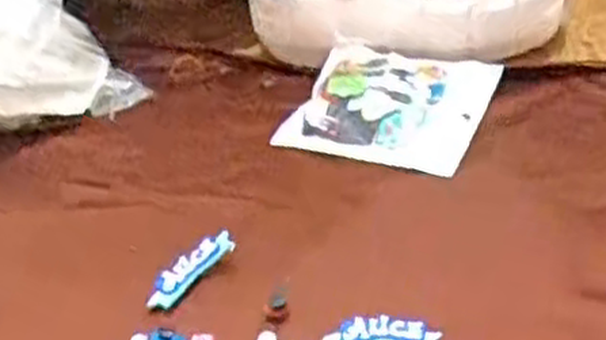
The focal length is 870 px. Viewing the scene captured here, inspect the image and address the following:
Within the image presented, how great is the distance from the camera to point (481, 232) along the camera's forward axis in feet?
1.730

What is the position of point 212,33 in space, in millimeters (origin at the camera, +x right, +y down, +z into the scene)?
(-77, -117, 776)

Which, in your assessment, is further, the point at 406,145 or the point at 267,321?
the point at 406,145

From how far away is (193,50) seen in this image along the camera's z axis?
2.541 feet

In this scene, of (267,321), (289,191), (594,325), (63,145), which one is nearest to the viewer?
(594,325)

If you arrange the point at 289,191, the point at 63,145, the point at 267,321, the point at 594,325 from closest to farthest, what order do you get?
the point at 594,325, the point at 267,321, the point at 289,191, the point at 63,145

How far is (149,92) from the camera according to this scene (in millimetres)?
757

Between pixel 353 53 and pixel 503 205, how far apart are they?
0.647 ft

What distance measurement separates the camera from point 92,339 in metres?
0.520

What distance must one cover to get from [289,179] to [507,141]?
15.6cm

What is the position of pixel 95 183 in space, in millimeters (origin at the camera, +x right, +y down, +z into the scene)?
(-151, 11, 659)

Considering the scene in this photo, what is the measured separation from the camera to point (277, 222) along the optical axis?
0.580m

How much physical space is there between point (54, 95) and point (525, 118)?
0.367m

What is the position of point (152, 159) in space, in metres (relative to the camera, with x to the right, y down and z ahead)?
(-0.112, -0.007, 0.678)

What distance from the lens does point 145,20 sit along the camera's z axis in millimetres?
767

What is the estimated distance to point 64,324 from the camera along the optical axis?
0.538m

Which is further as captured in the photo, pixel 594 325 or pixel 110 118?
pixel 110 118

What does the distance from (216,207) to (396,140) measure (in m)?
0.134

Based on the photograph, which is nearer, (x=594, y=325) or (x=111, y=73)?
(x=594, y=325)

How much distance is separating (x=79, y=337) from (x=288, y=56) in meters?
0.301

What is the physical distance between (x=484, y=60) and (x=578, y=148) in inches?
4.95

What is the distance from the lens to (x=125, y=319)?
52.9 cm

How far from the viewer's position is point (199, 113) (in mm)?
728
